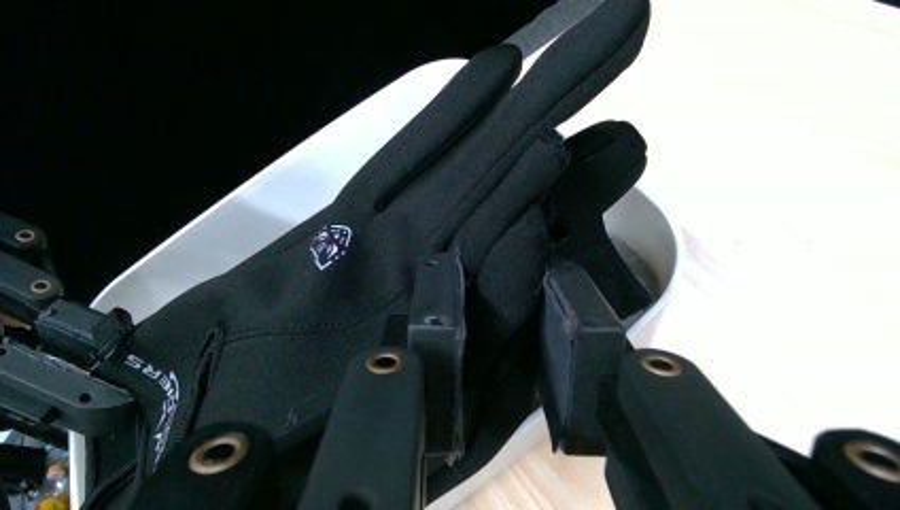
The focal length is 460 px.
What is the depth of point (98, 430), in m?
0.14
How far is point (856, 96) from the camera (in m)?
0.29
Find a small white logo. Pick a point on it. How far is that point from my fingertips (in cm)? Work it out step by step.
Where the fingertips would meet: pixel (485, 282), depth ~ 11.2 cm
Small white logo: pixel (330, 245), depth ~ 12.5 cm
Forward = object depth - fingertip depth = 12.5 - 11.2 = 1.3 cm
Right of the fingertips ~ -4.1 cm
Down from the fingertips ~ -0.9 cm
Total distance = sqrt(forward**2 + right**2 + down**2) = sqrt(1.3**2 + (-4.1)**2 + (-0.9)**2) = 4.4 cm
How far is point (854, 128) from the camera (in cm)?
27.8
